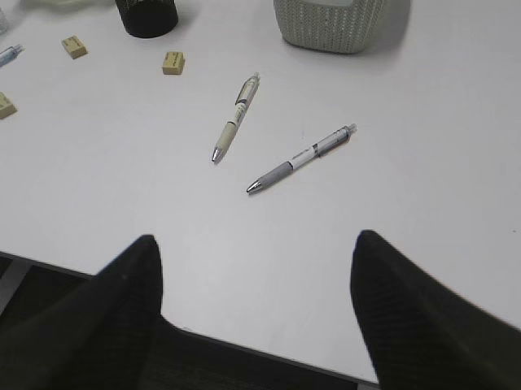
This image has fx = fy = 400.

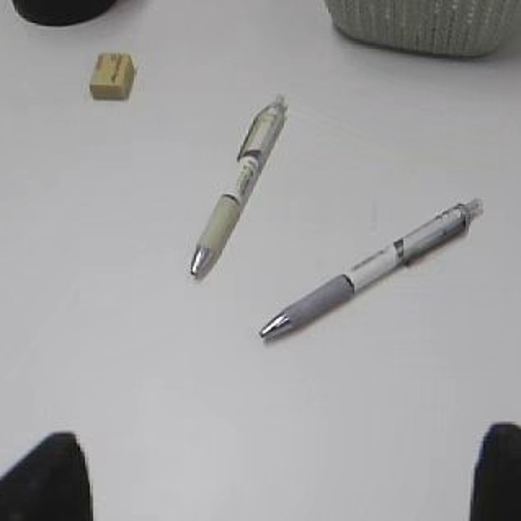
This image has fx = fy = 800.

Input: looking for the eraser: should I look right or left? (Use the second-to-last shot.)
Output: left
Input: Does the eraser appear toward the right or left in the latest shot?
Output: left
